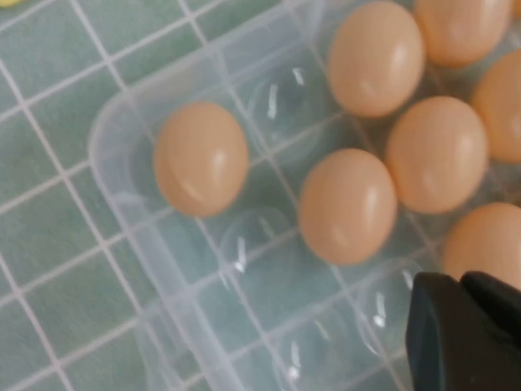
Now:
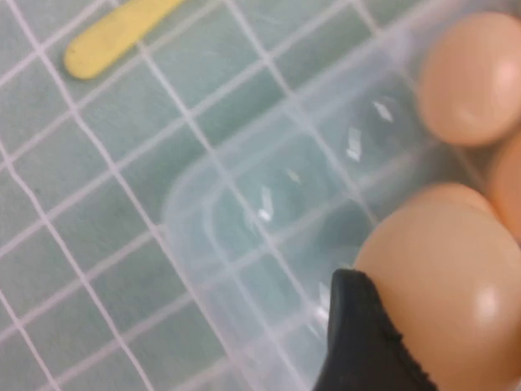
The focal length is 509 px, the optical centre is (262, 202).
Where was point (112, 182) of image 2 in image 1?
[21, 119]
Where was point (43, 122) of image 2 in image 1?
out of view
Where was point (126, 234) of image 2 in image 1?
[30, 175]
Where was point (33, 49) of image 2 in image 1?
out of view
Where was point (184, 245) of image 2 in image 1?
[94, 191]
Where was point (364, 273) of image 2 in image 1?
on the gripper
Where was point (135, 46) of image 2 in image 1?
out of view
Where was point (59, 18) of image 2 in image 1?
out of view
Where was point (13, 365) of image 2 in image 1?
out of view
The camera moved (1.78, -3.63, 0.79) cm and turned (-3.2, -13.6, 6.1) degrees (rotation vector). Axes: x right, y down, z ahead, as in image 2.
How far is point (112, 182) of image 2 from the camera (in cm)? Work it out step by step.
Match in image 1: (21, 119)
Lens distortion: small
Without the rotation = (21, 119) rotated by (3.2, 13.6, -6.1) degrees = (146, 115)
Disparity in y = 115 - 182 = -67 px
Pixels from centre = 115 - 202 = -87 px
Depth = (focal length · move down - pixels from centre · move ahead) / disparity = (509 · (-3.63) - (-87) · 0.79) / (-67) = (-1847.67 - (-68.73)) / (-67) = -1778.94 / (-67) = 26.6 cm
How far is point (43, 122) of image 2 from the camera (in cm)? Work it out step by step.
Match in image 1: out of view, so can't triangulate
Estimated depth ≈ 27.9 cm
